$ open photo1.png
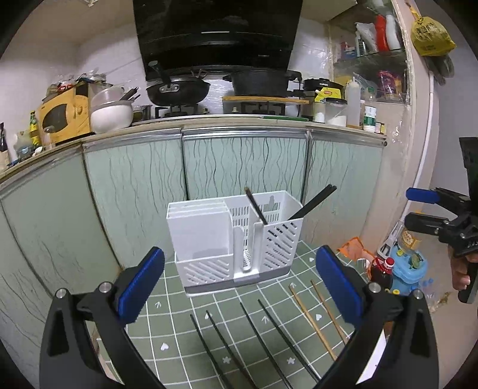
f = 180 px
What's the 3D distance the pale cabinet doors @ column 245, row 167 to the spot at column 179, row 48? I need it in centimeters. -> 83.1 centimeters
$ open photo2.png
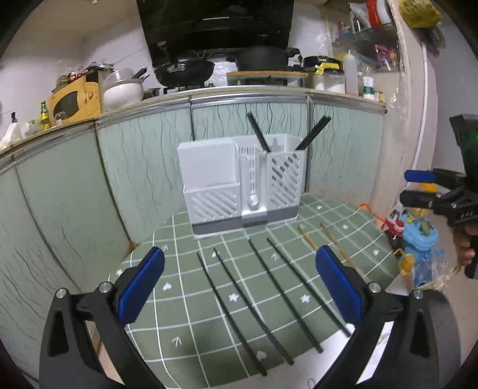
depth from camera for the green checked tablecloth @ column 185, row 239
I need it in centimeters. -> 36.9 centimeters
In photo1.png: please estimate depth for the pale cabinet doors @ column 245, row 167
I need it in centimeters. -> 64.5 centimeters
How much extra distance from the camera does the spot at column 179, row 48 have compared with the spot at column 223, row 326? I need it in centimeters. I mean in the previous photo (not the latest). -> 46.7 centimeters
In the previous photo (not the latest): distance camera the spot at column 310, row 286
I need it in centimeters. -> 36.0 centimeters
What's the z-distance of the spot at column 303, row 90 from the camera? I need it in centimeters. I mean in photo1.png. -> 92.7 centimeters
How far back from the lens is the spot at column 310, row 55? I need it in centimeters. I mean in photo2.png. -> 92.8 centimeters
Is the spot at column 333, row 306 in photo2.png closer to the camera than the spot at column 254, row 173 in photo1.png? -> yes
